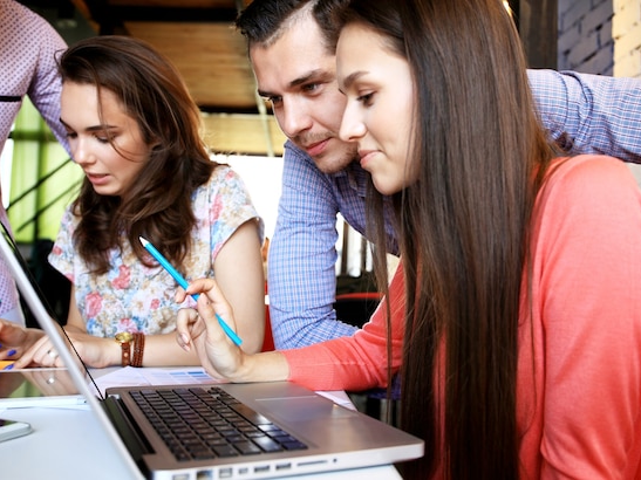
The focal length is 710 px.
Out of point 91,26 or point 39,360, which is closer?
point 39,360

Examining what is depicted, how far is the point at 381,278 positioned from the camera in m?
1.08

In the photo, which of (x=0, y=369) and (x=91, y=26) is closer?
(x=0, y=369)

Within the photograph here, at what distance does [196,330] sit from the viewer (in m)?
1.02

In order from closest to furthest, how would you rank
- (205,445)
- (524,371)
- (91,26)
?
1. (205,445)
2. (524,371)
3. (91,26)

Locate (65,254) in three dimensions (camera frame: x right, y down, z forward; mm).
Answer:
(-608, 35, 1680)

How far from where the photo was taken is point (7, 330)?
4.20ft

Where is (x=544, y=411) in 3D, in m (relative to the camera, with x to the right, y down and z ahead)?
(0.25, 0.19, 0.81)

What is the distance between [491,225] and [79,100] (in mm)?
1066

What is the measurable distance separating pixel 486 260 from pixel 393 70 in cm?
28

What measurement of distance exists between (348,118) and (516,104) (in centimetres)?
23

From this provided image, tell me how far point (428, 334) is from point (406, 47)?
370 millimetres

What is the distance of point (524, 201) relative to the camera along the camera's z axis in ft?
2.71

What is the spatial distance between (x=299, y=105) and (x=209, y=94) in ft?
18.6

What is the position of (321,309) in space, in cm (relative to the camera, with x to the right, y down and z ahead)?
(0, 14, 147)

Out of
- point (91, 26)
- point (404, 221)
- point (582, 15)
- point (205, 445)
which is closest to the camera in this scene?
point (205, 445)

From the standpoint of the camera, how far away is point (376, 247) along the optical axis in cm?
113

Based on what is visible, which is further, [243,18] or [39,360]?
[243,18]

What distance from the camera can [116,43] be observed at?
5.37 ft

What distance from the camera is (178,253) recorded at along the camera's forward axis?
5.13 feet

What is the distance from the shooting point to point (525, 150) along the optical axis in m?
0.85

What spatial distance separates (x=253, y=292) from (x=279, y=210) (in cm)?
20

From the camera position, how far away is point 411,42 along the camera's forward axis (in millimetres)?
876
